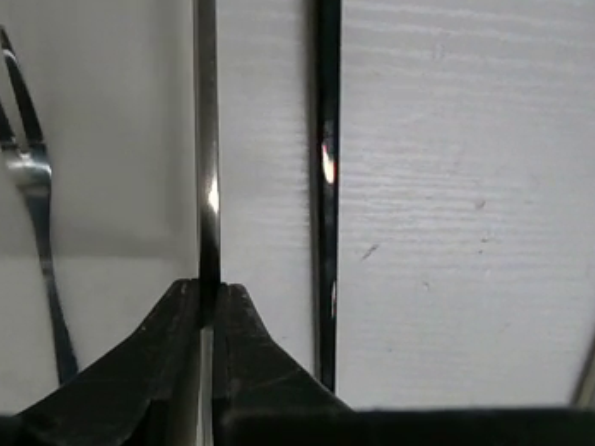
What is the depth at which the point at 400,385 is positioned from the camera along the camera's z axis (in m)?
0.19

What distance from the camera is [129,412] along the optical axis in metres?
0.08

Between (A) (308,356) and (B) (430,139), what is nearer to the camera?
(B) (430,139)

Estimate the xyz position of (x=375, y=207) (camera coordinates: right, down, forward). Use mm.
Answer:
(18, -4, 162)

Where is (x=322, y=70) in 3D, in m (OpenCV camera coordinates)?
(0.005, -0.032, 0.142)

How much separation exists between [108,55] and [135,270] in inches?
2.04

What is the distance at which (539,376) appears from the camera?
0.20m

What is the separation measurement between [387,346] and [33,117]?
10.8 centimetres

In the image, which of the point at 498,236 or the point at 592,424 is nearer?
the point at 592,424

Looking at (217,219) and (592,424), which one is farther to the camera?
(217,219)

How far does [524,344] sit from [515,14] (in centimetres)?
9.2

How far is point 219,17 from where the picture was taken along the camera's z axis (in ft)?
0.44

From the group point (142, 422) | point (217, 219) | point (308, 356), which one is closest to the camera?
point (142, 422)

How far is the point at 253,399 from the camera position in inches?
3.23

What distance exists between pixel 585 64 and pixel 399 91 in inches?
1.67

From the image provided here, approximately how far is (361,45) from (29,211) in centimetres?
8.1

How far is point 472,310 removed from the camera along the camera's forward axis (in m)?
0.18

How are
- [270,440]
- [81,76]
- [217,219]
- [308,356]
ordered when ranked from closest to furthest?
[270,440]
[81,76]
[217,219]
[308,356]

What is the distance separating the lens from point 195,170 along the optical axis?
0.15 m

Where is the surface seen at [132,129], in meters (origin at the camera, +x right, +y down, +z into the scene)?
(-0.035, -0.020, 0.141)

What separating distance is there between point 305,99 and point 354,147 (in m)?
0.02

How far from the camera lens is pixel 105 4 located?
0.13m

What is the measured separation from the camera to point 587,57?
15.3 cm
